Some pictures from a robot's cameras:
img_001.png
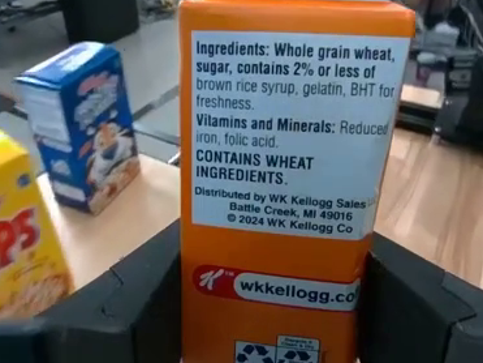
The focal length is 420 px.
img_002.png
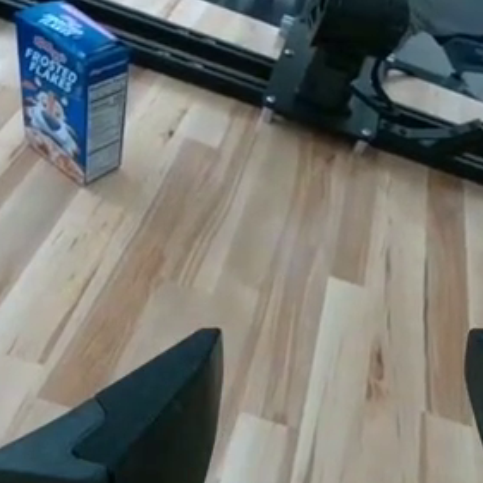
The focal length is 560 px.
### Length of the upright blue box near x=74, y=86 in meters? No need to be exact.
0.14

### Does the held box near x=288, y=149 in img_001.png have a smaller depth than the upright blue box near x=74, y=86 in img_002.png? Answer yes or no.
Yes

